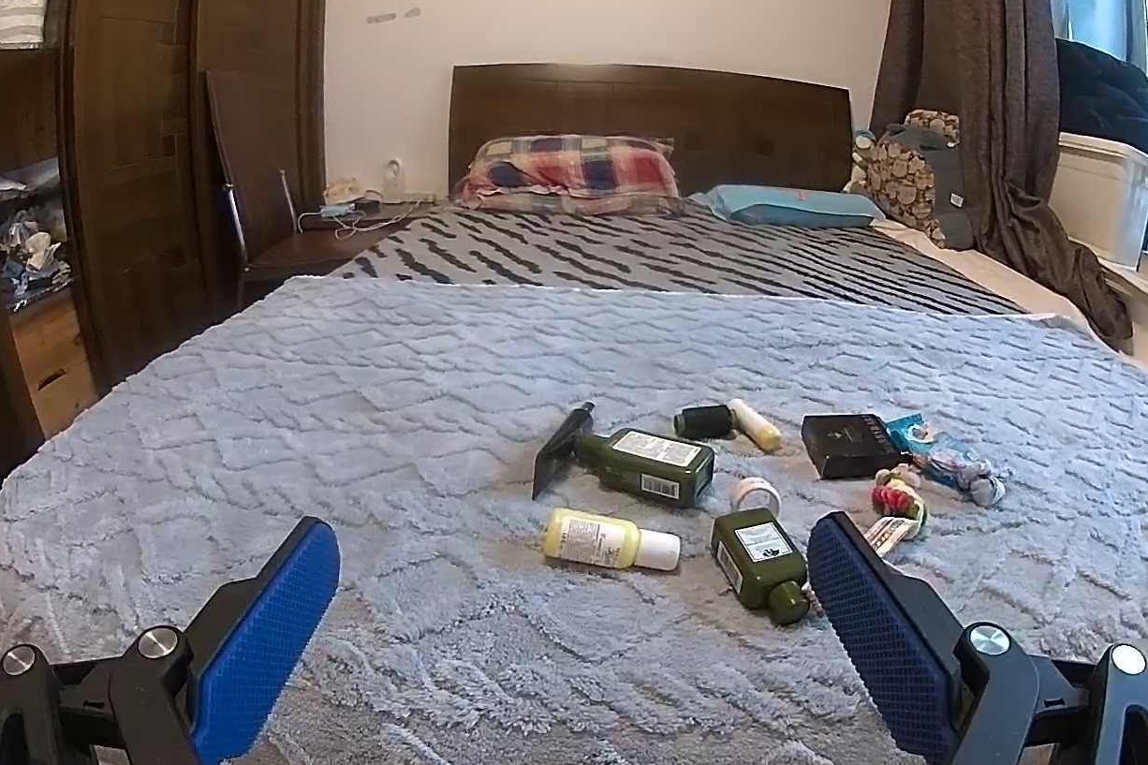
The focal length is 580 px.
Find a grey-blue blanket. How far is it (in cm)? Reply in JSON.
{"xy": [436, 654], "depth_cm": 25.7}
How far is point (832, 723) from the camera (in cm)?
22.5
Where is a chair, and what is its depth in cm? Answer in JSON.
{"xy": [268, 205], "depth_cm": 155.1}
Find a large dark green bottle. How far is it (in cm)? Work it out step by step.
Pixel: (652, 464)
Edges: (634, 496), (649, 434)
Span in the image = sqrt((649 - 634)^2 + (496 - 434)^2) = 64 px
Actual span ≈ 4.6 cm
Depth = focal length * actual span / span in the image = 580 * 4.6 / 64 = 41.7 cm
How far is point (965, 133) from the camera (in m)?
1.353
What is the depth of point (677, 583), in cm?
31.2
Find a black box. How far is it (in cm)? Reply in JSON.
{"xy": [853, 446], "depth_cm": 41.8}
